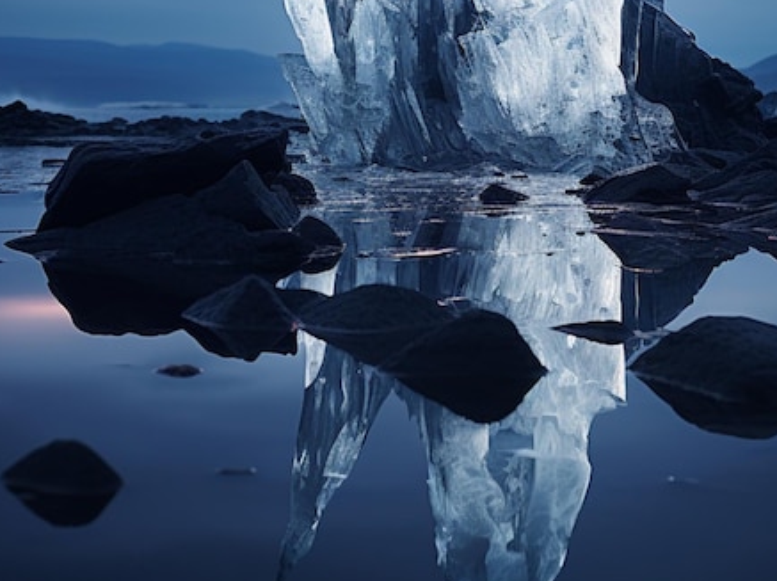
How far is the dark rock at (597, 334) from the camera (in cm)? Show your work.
Edge pixels: (556, 331), (632, 331)
Actual span: about 23.2 cm
Span in pixels = 632 - 556 = 76 px
Focal length: about 1250 px
Distance = focal length * actual span / span in pixels = 1250 * 23.2 / 76 = 381.6 cm
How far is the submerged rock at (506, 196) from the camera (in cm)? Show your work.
Edge pixels: (478, 197), (528, 197)
Actual span: about 32.5 cm
Span in pixels = 528 - 478 = 50 px
Distance = focal length * actual span / span in pixels = 1250 * 32.5 / 50 = 812.5 cm
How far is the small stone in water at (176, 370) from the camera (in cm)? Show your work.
Edge pixels: (156, 370), (201, 370)
Actual span: about 11.7 cm
Span in pixels = 201 - 156 = 45 px
Distance = focal length * actual span / span in pixels = 1250 * 11.7 / 45 = 325.0 cm
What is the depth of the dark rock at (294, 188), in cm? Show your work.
Edge pixels: (280, 173), (315, 203)
Actual span: about 31.1 cm
Span in pixels = sqrt((315 - 280)^2 + (203 - 173)^2) = 46 px
Distance = focal length * actual span / span in pixels = 1250 * 31.1 / 46 = 845.1 cm
